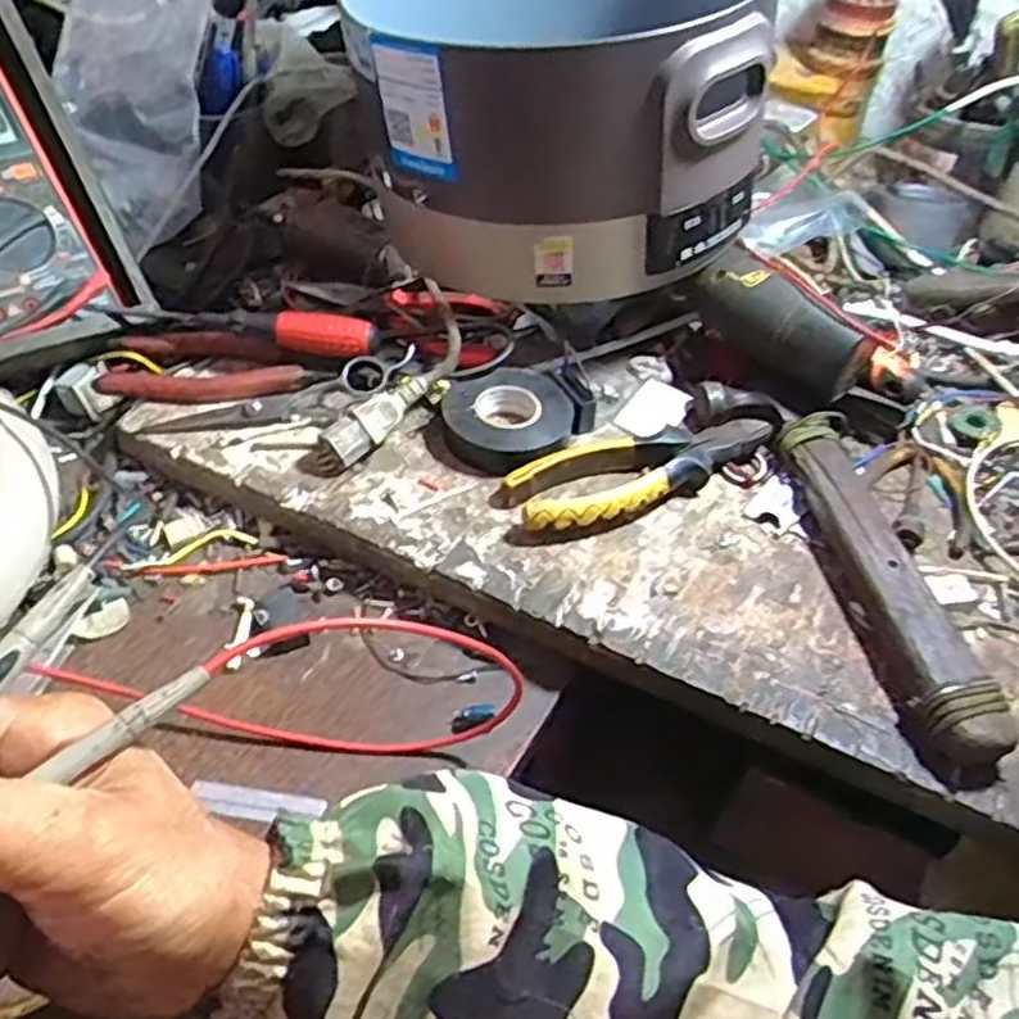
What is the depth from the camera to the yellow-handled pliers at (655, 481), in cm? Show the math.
Edge pixels: (503, 491), (768, 423)
Actual size across the view ≈ 15.2 cm
Size in pixels = √((768 − 503)² + (491 − 423)²) = 274 px
Focal length ≈ 890 px
Depth = focal length × actual size / size in pixels = 890 × 15.2 / 274 = 49.4 cm
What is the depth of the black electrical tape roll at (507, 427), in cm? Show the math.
Edge pixels: (441, 419), (575, 419)
Actual size across the view ≈ 7.8 cm
Size in pixels = 575 − 441 = 134 px
Depth = focal length × actual size / size in pixels = 890 × 7.8 / 134 = 51.8 cm
